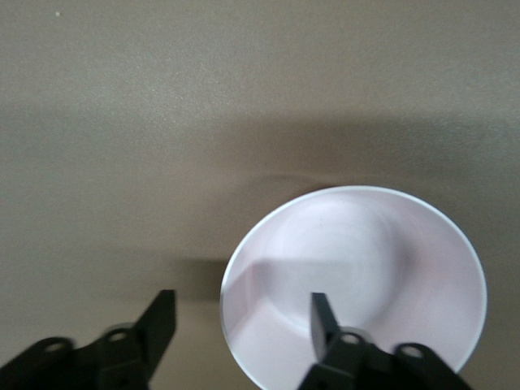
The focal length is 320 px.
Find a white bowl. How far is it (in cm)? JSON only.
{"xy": [398, 271], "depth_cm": 17.7}
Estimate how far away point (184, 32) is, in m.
0.159
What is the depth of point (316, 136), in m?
0.168
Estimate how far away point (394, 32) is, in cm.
15.5
